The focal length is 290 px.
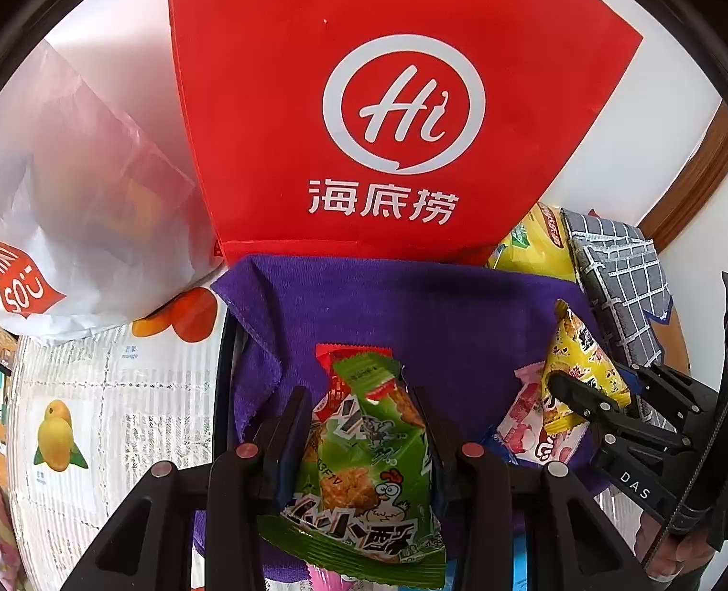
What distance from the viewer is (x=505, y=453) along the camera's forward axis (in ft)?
0.554

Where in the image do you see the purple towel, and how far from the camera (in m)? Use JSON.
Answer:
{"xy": [412, 313], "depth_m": 0.233}

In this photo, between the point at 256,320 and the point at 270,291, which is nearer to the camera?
the point at 256,320

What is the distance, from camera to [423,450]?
77mm

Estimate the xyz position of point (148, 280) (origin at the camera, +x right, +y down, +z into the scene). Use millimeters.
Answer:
(-155, -15, 171)

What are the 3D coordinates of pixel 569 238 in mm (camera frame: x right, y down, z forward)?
(245, -73, 286)

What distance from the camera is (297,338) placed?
8.20 inches

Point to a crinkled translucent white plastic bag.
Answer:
(77,203)

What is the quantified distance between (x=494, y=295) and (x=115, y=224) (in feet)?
0.966

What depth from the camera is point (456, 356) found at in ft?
0.727

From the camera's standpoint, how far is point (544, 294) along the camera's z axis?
24.9 cm

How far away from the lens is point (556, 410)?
152mm

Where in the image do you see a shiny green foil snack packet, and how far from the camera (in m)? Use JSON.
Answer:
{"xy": [369, 466], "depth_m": 0.075}

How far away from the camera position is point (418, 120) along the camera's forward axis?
13.0 centimetres

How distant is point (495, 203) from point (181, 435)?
0.269 meters

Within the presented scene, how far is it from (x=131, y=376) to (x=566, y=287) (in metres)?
0.401

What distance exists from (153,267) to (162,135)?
12.1cm

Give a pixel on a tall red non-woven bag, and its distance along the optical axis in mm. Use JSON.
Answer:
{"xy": [397, 132], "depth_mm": 137}

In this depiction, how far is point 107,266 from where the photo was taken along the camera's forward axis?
0.435ft

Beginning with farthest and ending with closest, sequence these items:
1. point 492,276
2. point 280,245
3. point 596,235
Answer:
point 596,235 → point 492,276 → point 280,245

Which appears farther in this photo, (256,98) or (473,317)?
(473,317)
